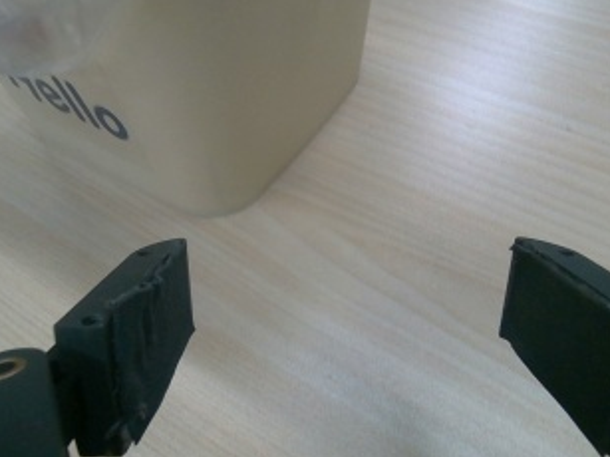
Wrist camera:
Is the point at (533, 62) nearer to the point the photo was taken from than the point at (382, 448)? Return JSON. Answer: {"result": false}
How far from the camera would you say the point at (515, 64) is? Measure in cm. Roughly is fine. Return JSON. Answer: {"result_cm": 25}
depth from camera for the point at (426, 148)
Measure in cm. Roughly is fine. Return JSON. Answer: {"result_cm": 21}
